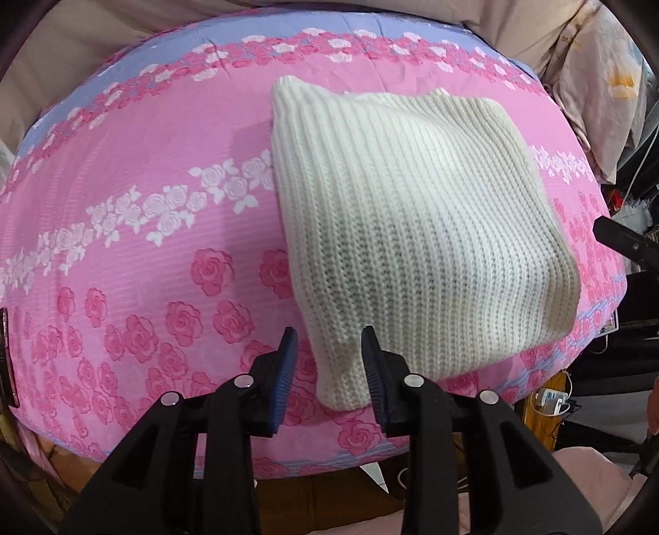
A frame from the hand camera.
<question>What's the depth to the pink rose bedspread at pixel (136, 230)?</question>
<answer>18.9 cm or so.</answer>
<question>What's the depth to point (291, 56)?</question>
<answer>26.4 cm or so.</answer>
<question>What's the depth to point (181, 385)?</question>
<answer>16.4 cm or so.</answer>
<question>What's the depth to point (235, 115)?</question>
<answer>22.8 cm or so.</answer>
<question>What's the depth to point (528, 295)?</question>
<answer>13.8 cm or so.</answer>
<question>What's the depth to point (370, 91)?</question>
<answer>25.5 cm or so.</answer>
